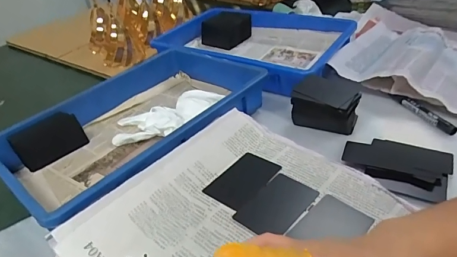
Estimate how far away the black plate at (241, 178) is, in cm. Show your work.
Edges: (202, 191), (281, 167)
True size ≈ 9.7 cm
Size in the image = √((281 - 202)² + (191 - 167)²) = 83 px
Focal length ≈ 350 px
Distance from the camera = focal length × true size / size in the image = 350 × 9.7 / 83 = 40.9 cm
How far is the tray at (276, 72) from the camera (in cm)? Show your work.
Edges: (150, 41), (329, 58)
True size ≈ 37.8 cm
Size in the image = √((329 - 150)² + (58 - 41)²) = 180 px
Distance from the camera = focal length × true size / size in the image = 350 × 37.8 / 180 = 73.5 cm
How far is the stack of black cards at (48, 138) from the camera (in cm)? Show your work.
Edges: (18, 157), (80, 124)
True size ≈ 10.8 cm
Size in the image = √((80 - 18)² + (157 - 124)²) = 70 px
Distance from the camera = focal length × true size / size in the image = 350 × 10.8 / 70 = 54.0 cm
